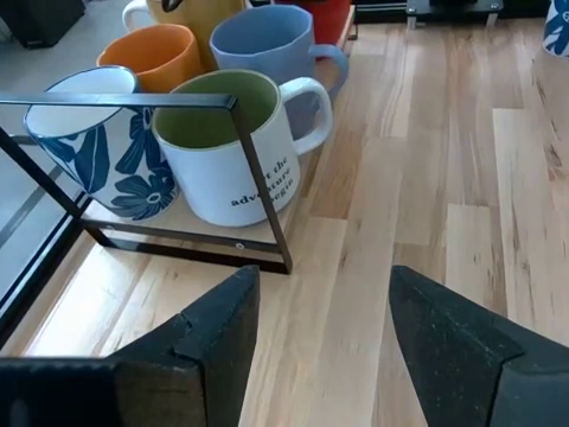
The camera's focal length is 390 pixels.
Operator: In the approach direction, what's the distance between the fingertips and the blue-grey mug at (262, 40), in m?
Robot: 0.290 meters
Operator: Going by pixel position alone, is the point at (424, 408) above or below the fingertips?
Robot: below
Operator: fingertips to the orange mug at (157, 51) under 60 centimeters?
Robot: yes
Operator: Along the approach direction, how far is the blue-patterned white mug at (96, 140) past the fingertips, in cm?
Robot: 16.4 centimeters
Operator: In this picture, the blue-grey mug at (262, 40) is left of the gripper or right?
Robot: left
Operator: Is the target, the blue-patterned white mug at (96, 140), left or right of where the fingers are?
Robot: left
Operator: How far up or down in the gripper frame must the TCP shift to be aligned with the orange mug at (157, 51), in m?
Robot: up: 0.079 meters
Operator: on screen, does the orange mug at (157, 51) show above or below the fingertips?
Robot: above
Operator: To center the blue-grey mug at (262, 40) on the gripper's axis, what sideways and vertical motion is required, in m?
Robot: left: 0.042 meters, up: 0.088 meters
